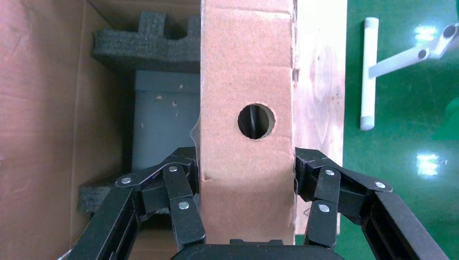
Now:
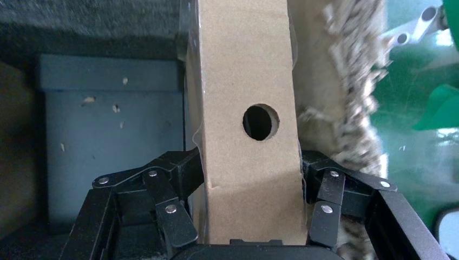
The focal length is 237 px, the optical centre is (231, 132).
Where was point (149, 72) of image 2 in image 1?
[196, 82]
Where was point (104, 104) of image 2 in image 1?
[168, 101]
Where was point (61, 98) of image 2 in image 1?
[144, 96]
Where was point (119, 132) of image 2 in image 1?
[175, 119]
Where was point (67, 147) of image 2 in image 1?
[145, 126]
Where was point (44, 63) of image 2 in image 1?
[137, 74]
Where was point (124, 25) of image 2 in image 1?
[183, 55]
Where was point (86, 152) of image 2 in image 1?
[155, 130]
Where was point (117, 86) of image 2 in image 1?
[176, 89]
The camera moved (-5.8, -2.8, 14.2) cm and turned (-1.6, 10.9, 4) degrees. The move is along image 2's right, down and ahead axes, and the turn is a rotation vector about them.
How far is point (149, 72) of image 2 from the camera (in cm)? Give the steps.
Same point in image 1: (196, 82)
Lens distortion: small
With the camera's turn undone = (196, 82) rotated by (1.6, -10.9, -4) degrees = (144, 77)
Shift in x = 144 - 149 = -5 px, too small to triangulate
Estimated depth ≈ 29.5 cm
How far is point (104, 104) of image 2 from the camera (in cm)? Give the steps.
Same point in image 1: (168, 101)
Lens distortion: small
With the camera's turn undone = (168, 101) rotated by (1.6, -10.9, -4) degrees = (114, 98)
Shift in x = 114 - 104 = 10 px
Pixels from centre = 114 - 231 = -117 px
Depth = (focal length × move right - pixels from centre × move ahead) / shift = (237 × (-5.8) - (-117) × 14.2) / 10 = (-1374.6 - (-1661.4)) / 10 = 286.8 / 10 = 28.7 cm
